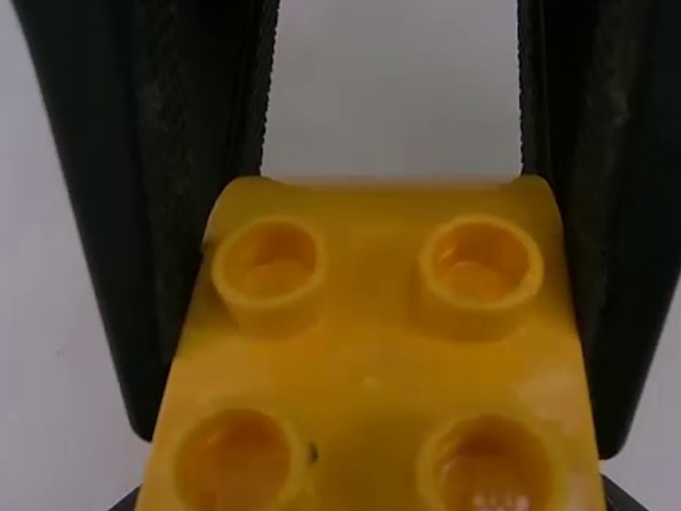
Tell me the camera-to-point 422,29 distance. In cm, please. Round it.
17
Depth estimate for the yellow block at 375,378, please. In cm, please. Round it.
5
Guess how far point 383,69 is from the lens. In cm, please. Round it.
16
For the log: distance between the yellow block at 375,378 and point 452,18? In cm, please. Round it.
14
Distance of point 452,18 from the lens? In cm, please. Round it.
17
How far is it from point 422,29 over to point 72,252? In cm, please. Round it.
10
